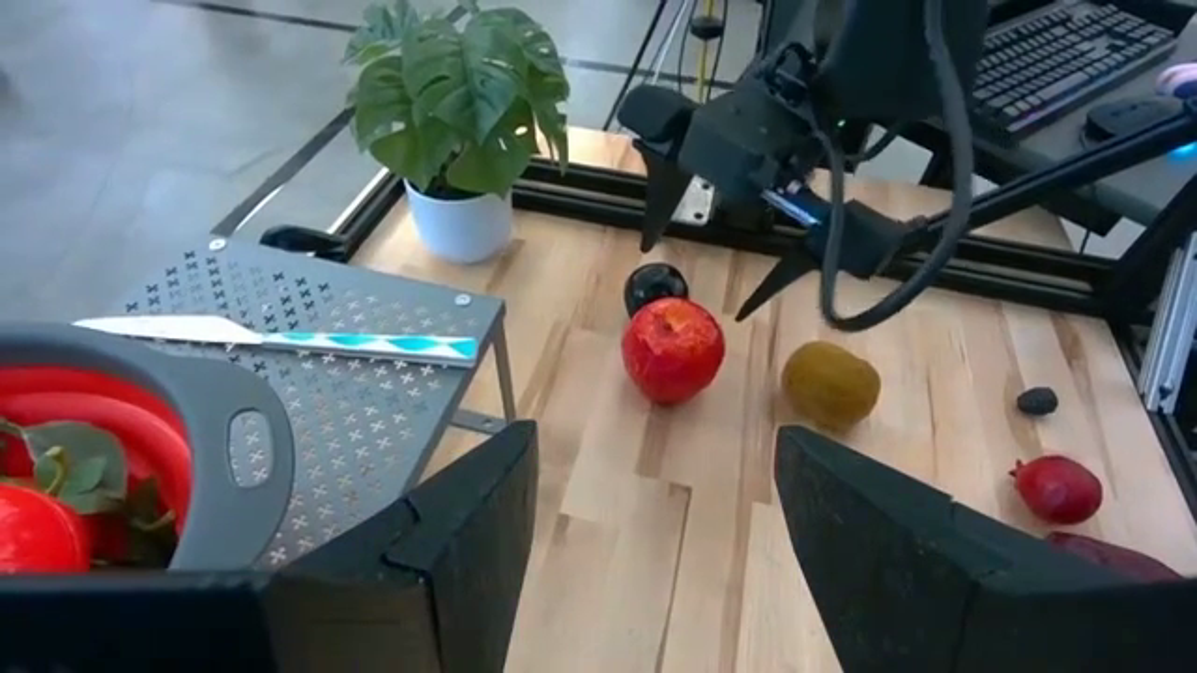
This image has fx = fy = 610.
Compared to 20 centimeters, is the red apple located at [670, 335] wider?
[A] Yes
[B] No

[B]

